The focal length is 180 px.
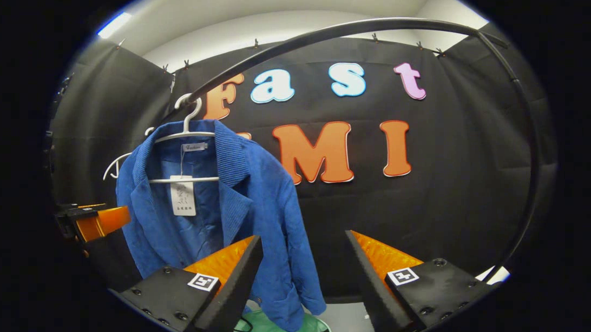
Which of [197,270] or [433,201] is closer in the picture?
[197,270]

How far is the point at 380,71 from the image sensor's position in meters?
0.761

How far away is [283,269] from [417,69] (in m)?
1.310

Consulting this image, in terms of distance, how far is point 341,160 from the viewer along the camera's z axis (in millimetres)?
802

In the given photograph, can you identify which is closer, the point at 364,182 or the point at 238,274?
the point at 238,274

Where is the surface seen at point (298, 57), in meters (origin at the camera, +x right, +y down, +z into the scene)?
(0.014, -0.717, 0.822)

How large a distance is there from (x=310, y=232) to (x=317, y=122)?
632mm

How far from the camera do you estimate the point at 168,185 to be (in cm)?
28.7

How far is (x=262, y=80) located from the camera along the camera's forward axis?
0.847 metres

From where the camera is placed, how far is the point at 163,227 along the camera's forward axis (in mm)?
246

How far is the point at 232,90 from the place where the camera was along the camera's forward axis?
0.868 m

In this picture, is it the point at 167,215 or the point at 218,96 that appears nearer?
the point at 167,215

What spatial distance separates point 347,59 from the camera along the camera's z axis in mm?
785

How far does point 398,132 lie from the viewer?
2.514 feet

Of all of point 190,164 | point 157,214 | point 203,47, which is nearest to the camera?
point 157,214

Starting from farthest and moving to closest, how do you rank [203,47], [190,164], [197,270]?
1. [203,47]
2. [190,164]
3. [197,270]

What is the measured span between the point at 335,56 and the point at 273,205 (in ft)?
3.181

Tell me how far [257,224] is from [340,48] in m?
1.094

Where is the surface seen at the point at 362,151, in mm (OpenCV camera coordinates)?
(326, -77, 791)

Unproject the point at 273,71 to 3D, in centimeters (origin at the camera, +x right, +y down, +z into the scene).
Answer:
(-12.6, -60.2, 83.9)

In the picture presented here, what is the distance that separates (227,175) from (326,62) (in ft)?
2.934

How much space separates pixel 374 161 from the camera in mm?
788

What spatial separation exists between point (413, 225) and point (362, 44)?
128.7cm
